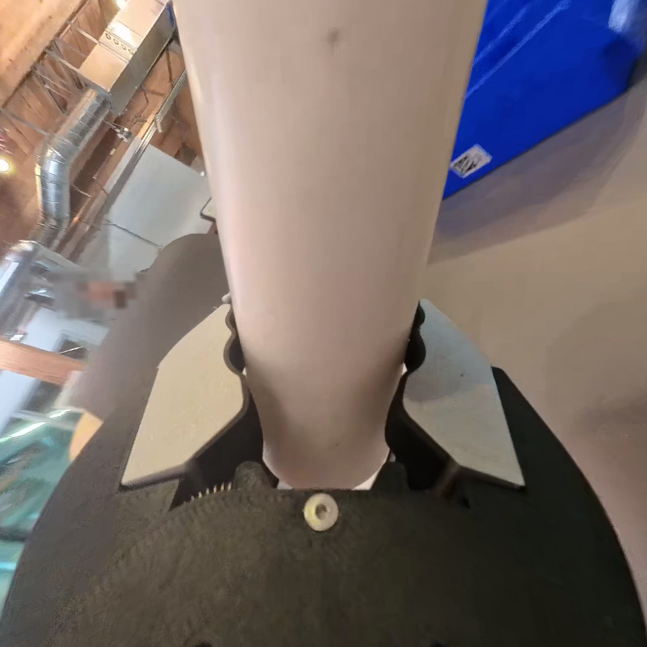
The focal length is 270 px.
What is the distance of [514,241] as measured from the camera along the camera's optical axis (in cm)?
27.7

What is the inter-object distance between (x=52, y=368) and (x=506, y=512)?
2868 millimetres

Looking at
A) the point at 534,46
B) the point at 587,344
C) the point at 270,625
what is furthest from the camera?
the point at 534,46

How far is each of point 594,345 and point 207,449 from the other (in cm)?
24.5

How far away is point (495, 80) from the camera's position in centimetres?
25.2

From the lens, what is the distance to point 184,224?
4.160 metres

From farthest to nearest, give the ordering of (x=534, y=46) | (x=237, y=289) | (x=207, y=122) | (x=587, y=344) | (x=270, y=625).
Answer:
1. (x=534, y=46)
2. (x=587, y=344)
3. (x=237, y=289)
4. (x=207, y=122)
5. (x=270, y=625)

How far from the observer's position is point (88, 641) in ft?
0.119

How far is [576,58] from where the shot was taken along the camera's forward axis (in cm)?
22.3

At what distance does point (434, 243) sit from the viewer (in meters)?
0.397

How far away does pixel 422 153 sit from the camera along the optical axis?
0.058 m

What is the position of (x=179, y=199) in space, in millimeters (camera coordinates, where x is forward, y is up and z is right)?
(4157, 1897, -2211)

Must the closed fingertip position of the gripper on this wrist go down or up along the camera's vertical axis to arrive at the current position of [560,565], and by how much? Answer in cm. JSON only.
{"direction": "down", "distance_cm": 5.1}

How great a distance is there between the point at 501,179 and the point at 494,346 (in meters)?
0.219

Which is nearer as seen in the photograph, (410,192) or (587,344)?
(410,192)

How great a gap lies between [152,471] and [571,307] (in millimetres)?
274

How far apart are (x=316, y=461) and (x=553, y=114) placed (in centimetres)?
38.2

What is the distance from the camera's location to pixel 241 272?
0.253 feet

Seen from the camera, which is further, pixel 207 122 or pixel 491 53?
pixel 491 53

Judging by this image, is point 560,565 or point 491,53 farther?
point 491,53

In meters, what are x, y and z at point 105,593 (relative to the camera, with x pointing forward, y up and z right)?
(0.040, -0.040, -0.032)

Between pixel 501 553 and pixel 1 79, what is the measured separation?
3689 millimetres

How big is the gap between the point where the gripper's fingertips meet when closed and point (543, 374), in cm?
18.3

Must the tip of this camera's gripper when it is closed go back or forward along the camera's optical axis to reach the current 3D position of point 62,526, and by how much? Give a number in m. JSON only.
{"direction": "back", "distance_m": 0.092}

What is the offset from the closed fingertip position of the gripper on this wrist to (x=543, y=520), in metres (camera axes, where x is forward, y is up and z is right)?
(-0.091, -0.048, 0.041)

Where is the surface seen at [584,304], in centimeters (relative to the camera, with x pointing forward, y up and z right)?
(20.0, 1.4, 19.3)

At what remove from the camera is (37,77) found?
104.90 inches
